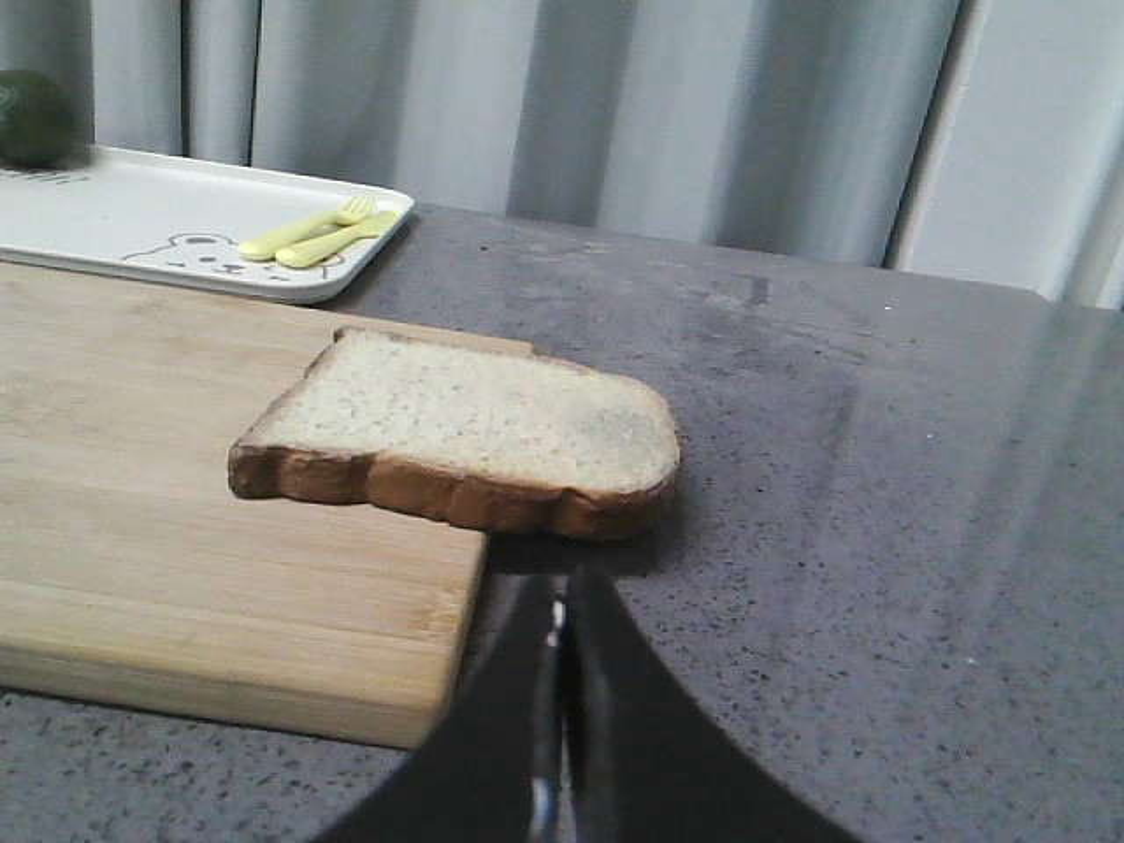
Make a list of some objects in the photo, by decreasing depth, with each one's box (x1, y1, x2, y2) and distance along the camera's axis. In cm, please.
1. dark green round object: [0, 68, 77, 167], 61.4 cm
2. white tray: [0, 148, 414, 304], 56.9 cm
3. yellow-green plastic utensil: [276, 211, 399, 269], 52.2 cm
4. yellow-green plastic utensil: [239, 197, 372, 262], 52.0 cm
5. bread slice: [228, 328, 680, 539], 28.5 cm
6. wooden cutting board: [0, 263, 486, 746], 22.6 cm

